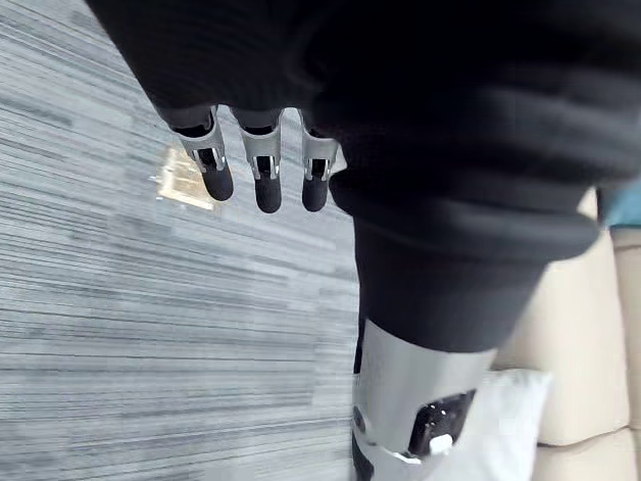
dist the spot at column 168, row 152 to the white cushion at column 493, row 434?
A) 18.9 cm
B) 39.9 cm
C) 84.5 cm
C)

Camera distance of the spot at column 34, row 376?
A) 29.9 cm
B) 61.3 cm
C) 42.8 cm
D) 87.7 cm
C)

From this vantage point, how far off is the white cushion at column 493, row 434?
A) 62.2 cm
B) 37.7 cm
A)

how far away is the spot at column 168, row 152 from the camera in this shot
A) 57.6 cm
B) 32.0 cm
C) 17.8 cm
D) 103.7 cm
A)

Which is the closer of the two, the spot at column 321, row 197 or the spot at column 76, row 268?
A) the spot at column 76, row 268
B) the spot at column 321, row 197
B)

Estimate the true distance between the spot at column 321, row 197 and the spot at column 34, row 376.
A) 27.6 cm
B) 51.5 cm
B)

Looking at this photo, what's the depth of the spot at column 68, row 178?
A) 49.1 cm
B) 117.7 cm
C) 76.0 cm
A)

